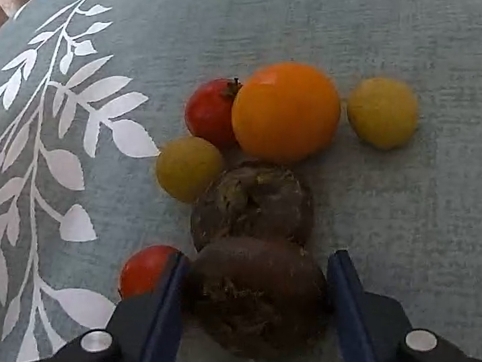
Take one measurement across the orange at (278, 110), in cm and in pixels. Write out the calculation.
Physical span ≈ 3.7 cm
Opposite edges: (236, 96), (335, 129)
Apparent span = sqrt((335 - 236)^2 + (129 - 96)^2) = 104 px
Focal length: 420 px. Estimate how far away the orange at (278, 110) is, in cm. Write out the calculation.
Distance from the camera = focal length * physical span / apparent span = 420 * 3.7 / 104 = 14.9 cm
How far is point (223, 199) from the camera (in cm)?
13.2
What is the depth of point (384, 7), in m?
0.19
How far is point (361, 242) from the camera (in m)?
0.13
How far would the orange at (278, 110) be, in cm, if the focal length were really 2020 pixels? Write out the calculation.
Distance from the camera = focal length * physical span / apparent span = 2020 * 3.7 / 104 = 71.9 cm
